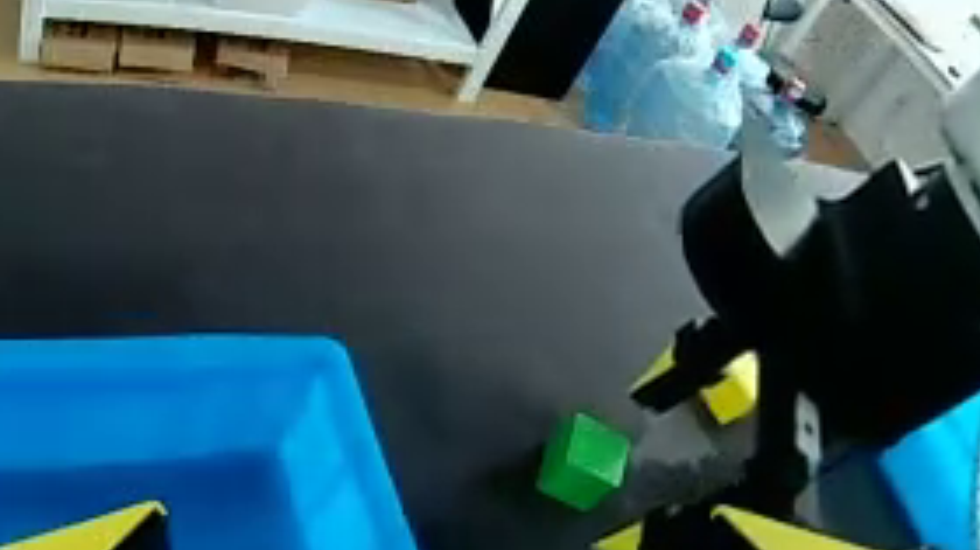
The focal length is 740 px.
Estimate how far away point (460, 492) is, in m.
0.313
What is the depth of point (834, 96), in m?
3.002
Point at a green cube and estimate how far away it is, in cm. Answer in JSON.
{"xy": [586, 460], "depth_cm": 31.7}
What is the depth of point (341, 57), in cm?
179.0
